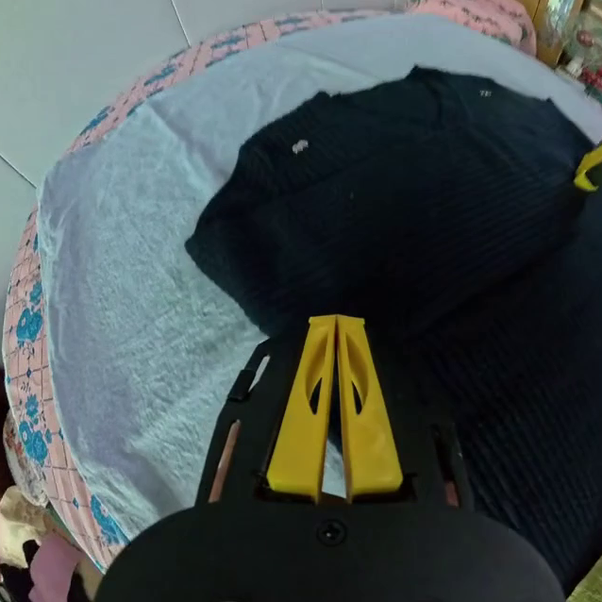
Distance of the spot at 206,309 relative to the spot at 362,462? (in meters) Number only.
0.192
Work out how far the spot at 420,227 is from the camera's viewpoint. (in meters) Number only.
0.196
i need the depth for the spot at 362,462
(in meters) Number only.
0.061
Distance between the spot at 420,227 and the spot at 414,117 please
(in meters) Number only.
0.186
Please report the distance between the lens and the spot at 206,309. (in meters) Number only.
0.222
